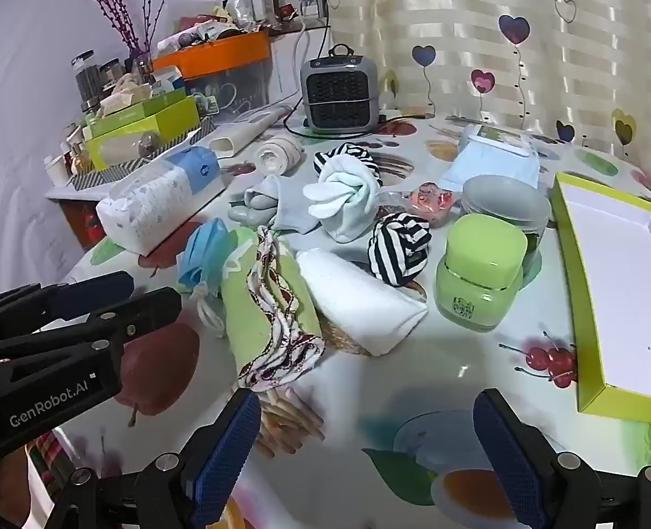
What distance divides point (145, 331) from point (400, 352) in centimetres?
14.6

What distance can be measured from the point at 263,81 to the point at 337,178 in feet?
2.234

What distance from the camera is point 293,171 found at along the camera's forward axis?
41.8 cm

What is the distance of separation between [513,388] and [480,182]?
0.154 m

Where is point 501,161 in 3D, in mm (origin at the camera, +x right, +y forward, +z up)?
(158, 267, 101)

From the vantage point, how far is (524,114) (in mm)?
545

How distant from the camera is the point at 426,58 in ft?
1.768

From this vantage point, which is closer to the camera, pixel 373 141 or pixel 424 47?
pixel 373 141

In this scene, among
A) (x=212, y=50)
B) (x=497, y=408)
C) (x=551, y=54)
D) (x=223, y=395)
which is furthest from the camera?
(x=212, y=50)

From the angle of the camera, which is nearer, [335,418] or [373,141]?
[335,418]

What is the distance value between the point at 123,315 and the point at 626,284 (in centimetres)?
36.3

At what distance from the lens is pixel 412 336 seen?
0.669ft

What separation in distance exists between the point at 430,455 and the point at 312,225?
215mm

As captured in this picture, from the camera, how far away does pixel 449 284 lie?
0.190 metres

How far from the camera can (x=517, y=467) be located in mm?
64

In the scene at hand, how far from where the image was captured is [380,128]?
52.5cm

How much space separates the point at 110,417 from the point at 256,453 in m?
0.120

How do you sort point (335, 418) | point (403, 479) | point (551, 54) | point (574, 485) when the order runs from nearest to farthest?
point (574, 485), point (403, 479), point (335, 418), point (551, 54)

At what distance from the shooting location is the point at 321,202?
0.838ft

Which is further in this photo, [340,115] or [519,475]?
[340,115]

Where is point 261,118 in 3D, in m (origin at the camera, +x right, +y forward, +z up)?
(-0.132, 0.614, 0.295)

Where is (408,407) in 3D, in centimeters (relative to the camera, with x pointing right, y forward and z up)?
(4.5, 16.6, -7.9)

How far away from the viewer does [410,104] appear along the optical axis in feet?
2.046
